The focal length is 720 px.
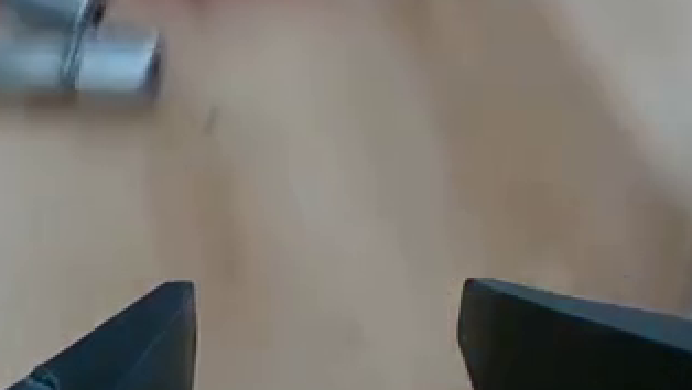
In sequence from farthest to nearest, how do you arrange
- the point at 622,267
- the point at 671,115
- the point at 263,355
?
1. the point at 671,115
2. the point at 622,267
3. the point at 263,355

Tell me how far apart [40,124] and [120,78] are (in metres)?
0.024

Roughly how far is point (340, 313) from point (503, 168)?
5.7 centimetres

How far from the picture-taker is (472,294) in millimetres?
107

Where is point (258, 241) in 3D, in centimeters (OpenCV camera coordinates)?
(-2.0, 1.1, 16.3)

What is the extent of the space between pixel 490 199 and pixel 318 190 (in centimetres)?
4.1

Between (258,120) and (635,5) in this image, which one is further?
(635,5)

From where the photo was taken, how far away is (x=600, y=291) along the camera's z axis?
16.6 cm

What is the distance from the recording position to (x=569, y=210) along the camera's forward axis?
0.578 feet

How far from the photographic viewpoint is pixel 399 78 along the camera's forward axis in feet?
0.629

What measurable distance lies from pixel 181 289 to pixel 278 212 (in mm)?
70

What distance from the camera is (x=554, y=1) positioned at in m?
0.213

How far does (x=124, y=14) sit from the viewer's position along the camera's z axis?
194 mm

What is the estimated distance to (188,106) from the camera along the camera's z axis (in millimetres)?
180

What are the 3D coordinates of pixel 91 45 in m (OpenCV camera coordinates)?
(-0.063, -0.037, 0.170)

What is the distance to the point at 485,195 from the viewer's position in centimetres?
17.6

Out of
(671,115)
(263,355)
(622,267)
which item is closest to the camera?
(263,355)

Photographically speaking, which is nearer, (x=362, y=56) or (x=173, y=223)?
(x=173, y=223)

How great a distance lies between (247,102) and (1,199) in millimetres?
65

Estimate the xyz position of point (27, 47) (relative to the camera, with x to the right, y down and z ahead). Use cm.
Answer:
(-7.9, -3.7, 17.0)

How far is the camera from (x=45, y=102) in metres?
0.176

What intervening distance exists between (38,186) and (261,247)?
0.055 meters
